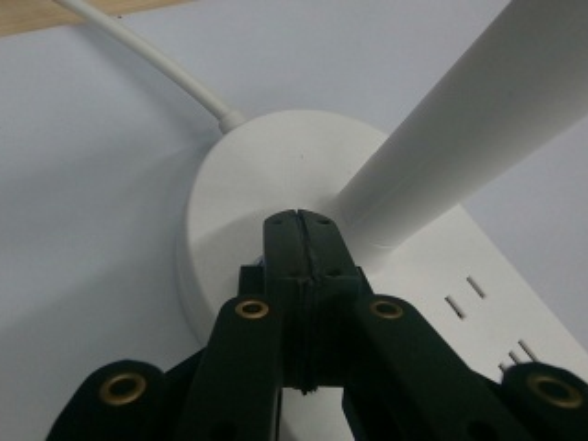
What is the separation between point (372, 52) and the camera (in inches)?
9.06

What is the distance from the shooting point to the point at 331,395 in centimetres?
8.6

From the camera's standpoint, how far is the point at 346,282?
0.248 feet

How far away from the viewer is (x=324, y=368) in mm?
78

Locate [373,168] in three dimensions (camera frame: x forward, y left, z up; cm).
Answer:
(9.7, -1.9, 1.2)

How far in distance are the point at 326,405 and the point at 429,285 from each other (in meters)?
0.059

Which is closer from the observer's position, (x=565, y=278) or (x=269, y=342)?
(x=269, y=342)

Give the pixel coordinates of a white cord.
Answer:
(147,56)

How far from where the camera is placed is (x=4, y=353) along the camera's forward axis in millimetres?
103

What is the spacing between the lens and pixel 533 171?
23.1 cm

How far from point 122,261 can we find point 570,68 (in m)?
0.121

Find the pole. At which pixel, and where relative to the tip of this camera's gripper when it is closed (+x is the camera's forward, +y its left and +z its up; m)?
[497,101], offset (-0.044, -0.034, 0.027)

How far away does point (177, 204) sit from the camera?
5.61 inches

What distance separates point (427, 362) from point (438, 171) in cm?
4.1

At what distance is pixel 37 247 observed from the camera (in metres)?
0.118

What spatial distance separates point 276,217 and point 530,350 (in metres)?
0.093

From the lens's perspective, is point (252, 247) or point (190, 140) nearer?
point (252, 247)

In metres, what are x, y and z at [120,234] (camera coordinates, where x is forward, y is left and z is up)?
(0.130, 0.059, -0.005)

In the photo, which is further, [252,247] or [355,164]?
[355,164]
